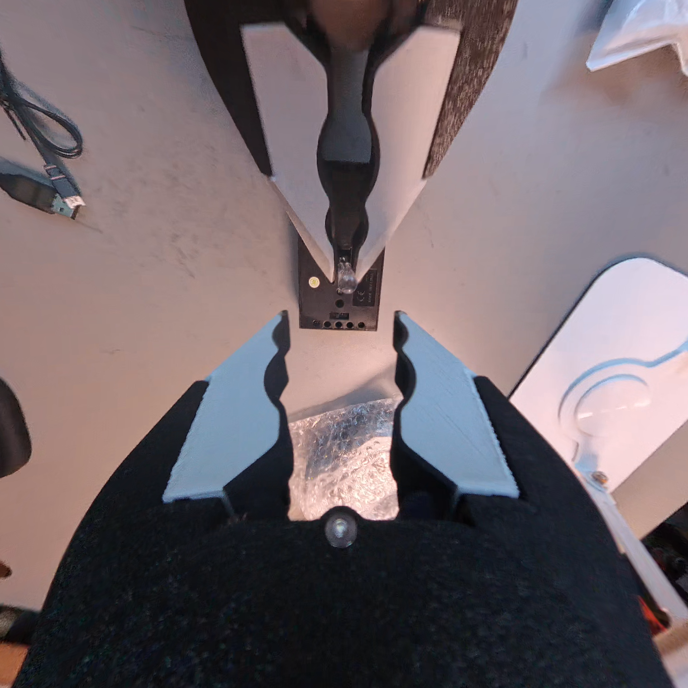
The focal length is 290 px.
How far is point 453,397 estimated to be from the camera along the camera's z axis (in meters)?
0.09

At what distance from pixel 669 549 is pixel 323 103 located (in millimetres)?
2140

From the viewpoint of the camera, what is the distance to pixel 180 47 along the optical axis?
163 mm

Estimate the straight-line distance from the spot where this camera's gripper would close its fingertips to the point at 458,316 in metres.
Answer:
0.12

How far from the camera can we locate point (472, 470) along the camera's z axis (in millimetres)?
66

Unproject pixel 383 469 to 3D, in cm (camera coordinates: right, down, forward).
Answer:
(3.2, 10.4, 23.8)

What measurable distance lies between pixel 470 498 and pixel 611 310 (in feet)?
0.83

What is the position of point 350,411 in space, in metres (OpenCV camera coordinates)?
(0.005, 0.059, 0.251)

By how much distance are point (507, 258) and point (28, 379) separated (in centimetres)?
40.0

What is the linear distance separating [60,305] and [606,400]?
0.45 m

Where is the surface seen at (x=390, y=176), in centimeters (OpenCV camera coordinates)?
(1.8, -6.7, 11.5)

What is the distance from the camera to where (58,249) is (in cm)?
20.4

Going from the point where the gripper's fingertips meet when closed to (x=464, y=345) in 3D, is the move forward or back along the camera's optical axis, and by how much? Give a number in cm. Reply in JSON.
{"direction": "forward", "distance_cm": 8.8}

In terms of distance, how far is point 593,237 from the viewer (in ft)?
0.68

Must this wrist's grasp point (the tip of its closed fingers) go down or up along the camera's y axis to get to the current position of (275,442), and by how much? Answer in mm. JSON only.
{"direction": "down", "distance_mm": 39}

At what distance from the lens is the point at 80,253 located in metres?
0.21

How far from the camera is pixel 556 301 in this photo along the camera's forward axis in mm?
227

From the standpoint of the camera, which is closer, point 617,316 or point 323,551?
point 323,551

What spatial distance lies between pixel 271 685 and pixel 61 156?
276mm

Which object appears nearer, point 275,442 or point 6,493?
point 275,442

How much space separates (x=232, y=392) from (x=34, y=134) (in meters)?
0.22

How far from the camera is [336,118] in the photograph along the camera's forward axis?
17.8 centimetres

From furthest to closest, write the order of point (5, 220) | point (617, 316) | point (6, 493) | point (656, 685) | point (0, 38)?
1. point (6, 493)
2. point (617, 316)
3. point (5, 220)
4. point (0, 38)
5. point (656, 685)

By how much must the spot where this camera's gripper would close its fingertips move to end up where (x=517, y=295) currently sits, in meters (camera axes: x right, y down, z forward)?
(0.134, -0.024, 0.071)

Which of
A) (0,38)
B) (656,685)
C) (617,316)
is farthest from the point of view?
(617,316)

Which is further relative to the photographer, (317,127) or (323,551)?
(317,127)

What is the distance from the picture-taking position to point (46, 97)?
0.560 ft
